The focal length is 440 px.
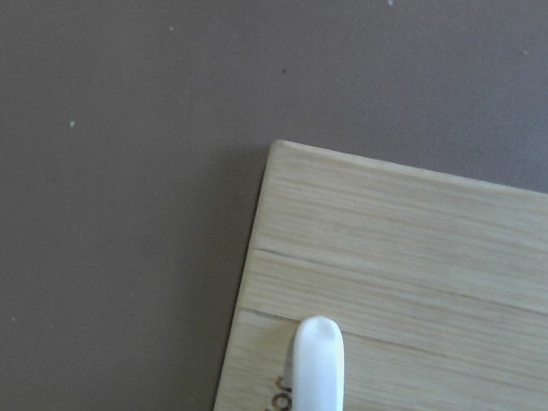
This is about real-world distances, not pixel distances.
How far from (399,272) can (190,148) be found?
0.095 meters

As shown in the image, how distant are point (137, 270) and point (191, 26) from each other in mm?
103

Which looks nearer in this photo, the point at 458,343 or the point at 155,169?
the point at 458,343

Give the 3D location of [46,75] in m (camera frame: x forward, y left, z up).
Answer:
(0.183, 0.095, 0.055)

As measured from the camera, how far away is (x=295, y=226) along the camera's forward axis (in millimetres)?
160

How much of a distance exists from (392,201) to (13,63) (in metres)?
0.165

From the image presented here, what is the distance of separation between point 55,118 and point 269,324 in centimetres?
12.3

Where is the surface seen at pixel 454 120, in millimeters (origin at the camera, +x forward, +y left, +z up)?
(173, -71, 33)

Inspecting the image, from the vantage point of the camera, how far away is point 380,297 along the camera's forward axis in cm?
15.9

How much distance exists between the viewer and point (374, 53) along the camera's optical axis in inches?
6.86

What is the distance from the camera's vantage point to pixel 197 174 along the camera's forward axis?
0.590ft

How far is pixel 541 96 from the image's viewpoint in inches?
6.72

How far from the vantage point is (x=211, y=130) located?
179 millimetres

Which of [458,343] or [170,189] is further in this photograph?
[170,189]

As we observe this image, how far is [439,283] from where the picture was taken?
158mm

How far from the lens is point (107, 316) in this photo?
184 mm

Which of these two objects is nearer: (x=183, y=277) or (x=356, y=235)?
(x=356, y=235)

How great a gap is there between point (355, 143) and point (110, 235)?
108mm

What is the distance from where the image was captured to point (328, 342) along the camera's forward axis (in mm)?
152

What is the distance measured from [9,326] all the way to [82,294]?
0.036m

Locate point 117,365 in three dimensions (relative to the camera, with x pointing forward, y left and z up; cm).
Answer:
(18.4, 6.6, -6.7)
